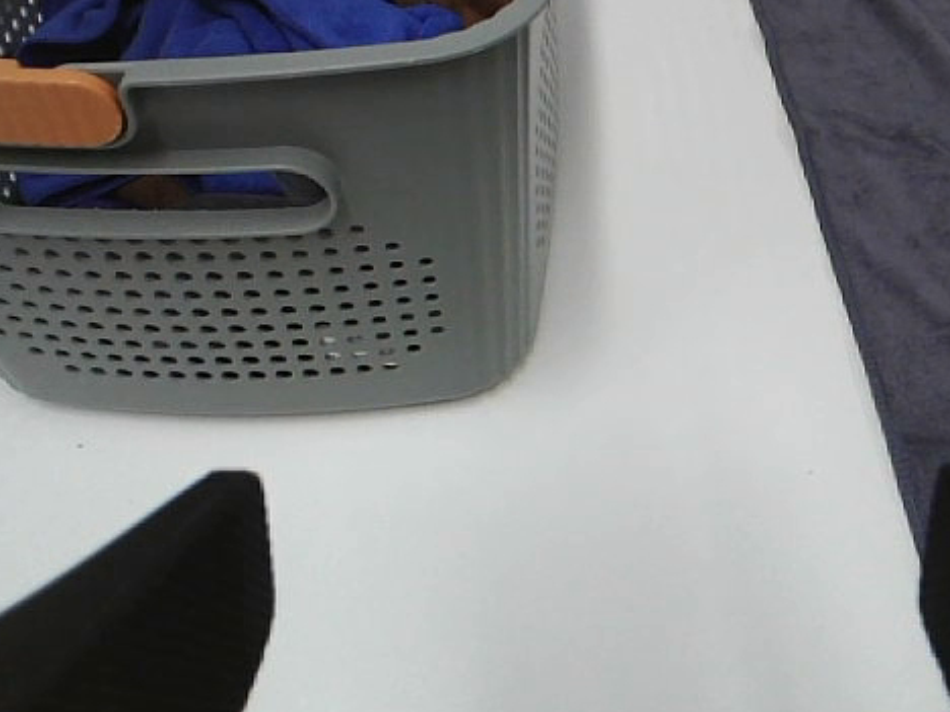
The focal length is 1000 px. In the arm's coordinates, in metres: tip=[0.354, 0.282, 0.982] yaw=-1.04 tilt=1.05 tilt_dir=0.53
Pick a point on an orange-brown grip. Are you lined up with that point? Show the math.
Orange-brown grip: at (31, 104)
Where the gripper would land if lowered vertically: below the image
Offset right in the image ≈ -0.152 m
Offset up in the image ≈ 0.160 m
Image right, in the arm's axes = (cos(yaw), sin(yaw)) = (cos(-1.04), sin(-1.04)) = (0.506, -0.862)
Image up, in the arm's axes = (-sin(yaw), cos(yaw)) = (0.862, 0.506)
Move = offset right × image right + offset up × image up = -0.152 × (0.506, -0.862) + 0.160 × (0.862, 0.506) = (0.061, 0.212) m
Goal = tip + move = (0.354, 0.282) + (0.061, 0.212) = (0.415, 0.494) m
Distance to move = √(0.061² + 0.212²) = 0.221 m
Lined up (within 0.02 m)? 0.221 ≥ 0.02, so no
